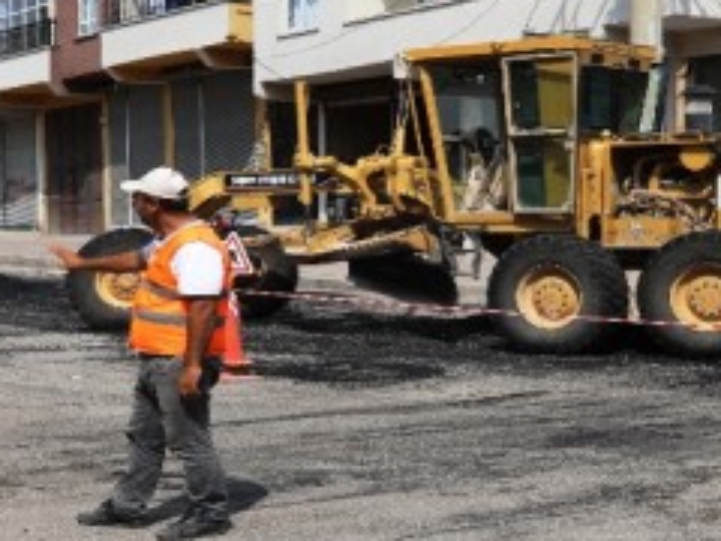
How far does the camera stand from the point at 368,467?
9043mm

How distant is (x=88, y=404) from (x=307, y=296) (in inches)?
264

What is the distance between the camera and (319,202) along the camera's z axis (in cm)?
1676

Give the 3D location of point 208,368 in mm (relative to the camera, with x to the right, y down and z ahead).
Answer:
(-687, 443, 7150)

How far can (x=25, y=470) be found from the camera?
900 cm

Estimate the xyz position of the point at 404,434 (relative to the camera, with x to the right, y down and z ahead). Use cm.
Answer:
(29, 107, 1027)

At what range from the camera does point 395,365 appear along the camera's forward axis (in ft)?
46.0

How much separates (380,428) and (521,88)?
5520mm

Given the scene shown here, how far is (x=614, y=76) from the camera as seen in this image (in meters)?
15.2

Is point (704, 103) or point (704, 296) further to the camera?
point (704, 103)

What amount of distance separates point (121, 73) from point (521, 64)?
2425 centimetres

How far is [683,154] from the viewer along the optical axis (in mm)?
14632

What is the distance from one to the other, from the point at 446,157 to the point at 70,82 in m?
26.2

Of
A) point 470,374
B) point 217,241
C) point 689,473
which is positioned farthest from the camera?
point 470,374

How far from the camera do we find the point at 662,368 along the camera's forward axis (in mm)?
13529

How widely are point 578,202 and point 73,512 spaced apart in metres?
8.14

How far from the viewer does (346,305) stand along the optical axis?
19.0 metres

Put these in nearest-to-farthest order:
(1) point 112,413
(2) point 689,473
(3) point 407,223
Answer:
(2) point 689,473
(1) point 112,413
(3) point 407,223

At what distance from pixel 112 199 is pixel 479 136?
26.2 metres

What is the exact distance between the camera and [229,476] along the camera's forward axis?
28.9 ft

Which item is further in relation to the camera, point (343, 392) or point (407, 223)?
point (407, 223)

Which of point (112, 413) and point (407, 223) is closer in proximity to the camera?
point (112, 413)

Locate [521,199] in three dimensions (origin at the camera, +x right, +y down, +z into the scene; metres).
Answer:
(1.55, -0.68, 15.19)
